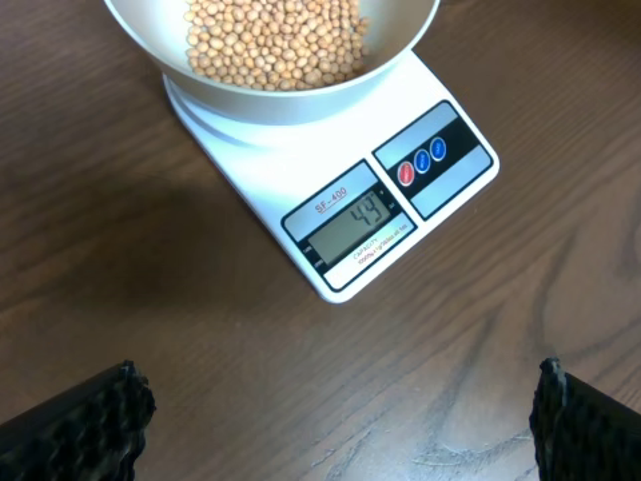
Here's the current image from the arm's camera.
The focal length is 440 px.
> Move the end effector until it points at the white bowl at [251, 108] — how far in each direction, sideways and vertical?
Left by 0.04 m / up by 0.04 m.
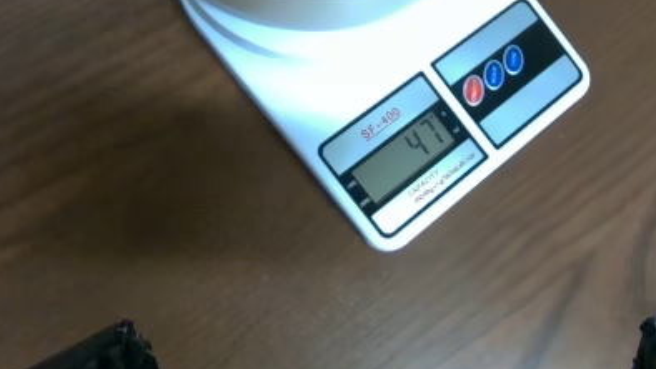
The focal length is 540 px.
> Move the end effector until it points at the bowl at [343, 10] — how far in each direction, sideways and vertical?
Left by 0.02 m / up by 0.04 m.
